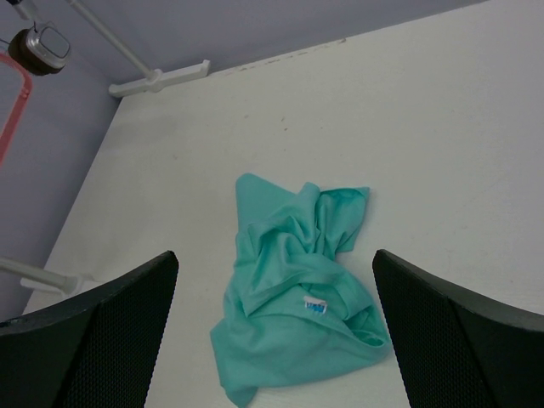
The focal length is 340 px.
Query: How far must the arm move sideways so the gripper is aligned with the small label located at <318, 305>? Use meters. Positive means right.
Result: 0.046
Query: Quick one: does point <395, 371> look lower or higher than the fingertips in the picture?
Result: lower
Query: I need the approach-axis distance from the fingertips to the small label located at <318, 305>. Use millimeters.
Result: 75
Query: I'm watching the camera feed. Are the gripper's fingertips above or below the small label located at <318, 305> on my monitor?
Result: above
